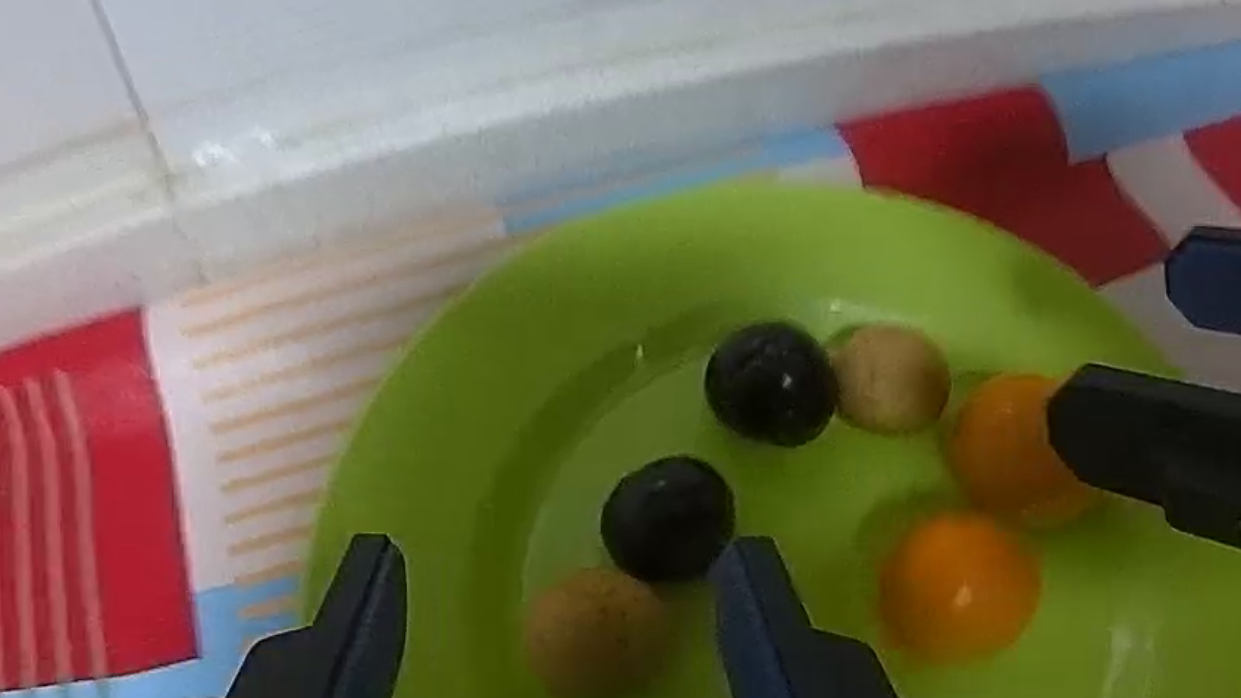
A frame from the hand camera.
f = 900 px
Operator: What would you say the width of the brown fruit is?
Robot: 2.9cm
